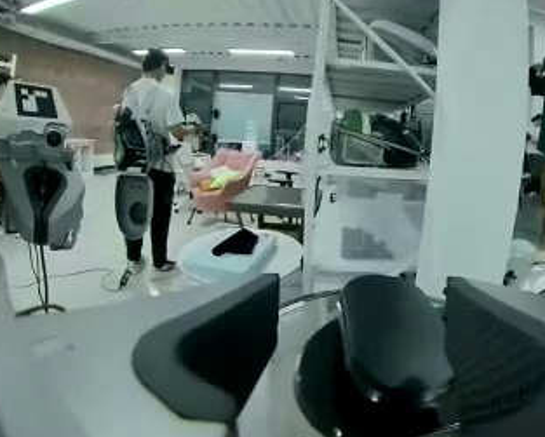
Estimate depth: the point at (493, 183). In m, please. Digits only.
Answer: 0.605
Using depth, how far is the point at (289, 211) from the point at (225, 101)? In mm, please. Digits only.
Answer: 4992
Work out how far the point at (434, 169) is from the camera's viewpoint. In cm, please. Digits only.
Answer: 77.4
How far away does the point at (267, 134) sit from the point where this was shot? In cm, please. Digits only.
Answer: 588.8
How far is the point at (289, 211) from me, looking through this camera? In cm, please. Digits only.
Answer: 181.1
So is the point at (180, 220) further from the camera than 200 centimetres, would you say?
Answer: Yes
